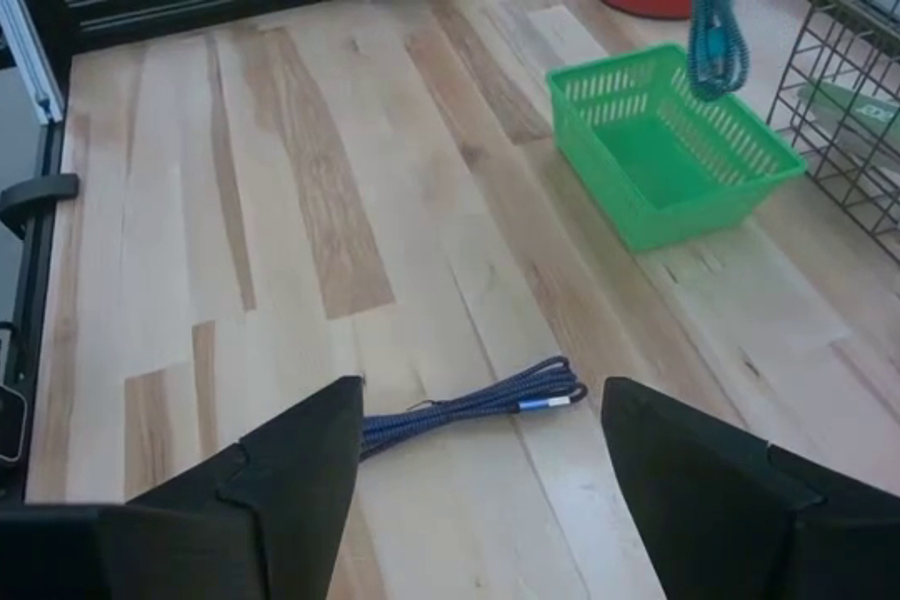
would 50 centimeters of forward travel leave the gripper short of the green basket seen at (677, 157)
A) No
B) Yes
A
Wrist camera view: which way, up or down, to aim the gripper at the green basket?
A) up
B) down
A
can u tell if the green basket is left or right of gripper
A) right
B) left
A
